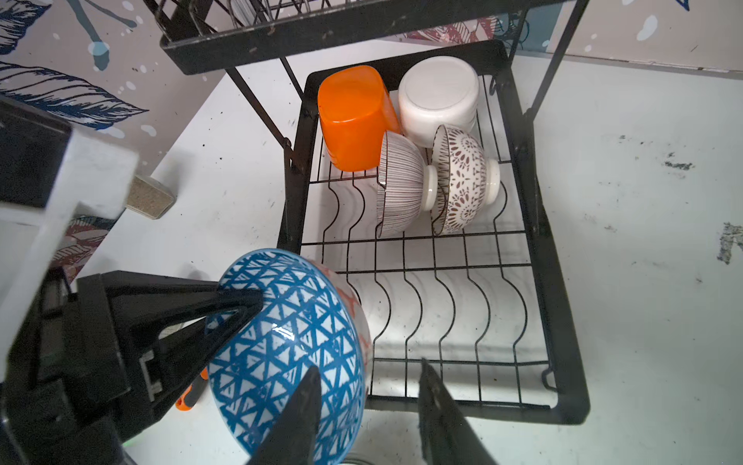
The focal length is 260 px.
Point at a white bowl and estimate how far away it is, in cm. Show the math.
Location: (440, 95)
Edges: (399, 106), (478, 96)
Span in pixels = sqrt((478 - 399)^2 + (106 - 96)^2) = 80 px
True span: about 9.6 cm
Depth = focal length * true span / span in pixels = 260 * 9.6 / 80 = 31.2 cm
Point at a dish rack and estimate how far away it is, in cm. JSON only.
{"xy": [554, 322], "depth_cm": 24.5}
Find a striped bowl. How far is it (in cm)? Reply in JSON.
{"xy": [399, 185], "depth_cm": 25.6}
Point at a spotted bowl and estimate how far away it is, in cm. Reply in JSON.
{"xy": [463, 181], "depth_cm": 24.0}
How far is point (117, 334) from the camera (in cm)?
11.6
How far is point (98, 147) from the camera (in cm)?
10.2
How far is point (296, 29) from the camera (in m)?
0.143
